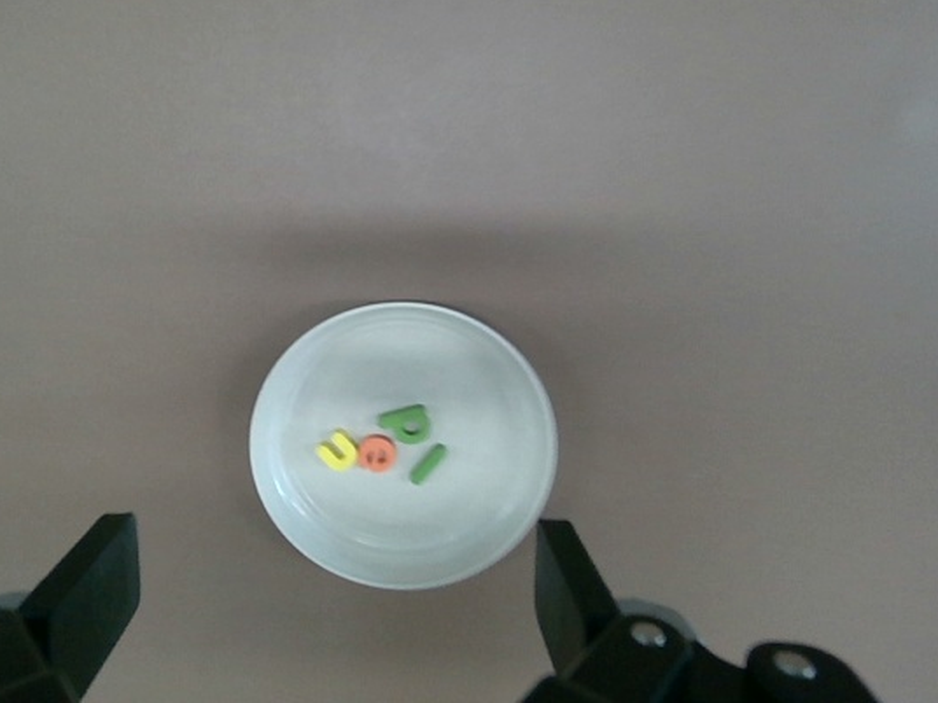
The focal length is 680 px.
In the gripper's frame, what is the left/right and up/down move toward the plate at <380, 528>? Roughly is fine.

0.01 m to the right, then 0.14 m down

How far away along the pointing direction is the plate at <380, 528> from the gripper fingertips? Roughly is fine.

approx. 0.29 m

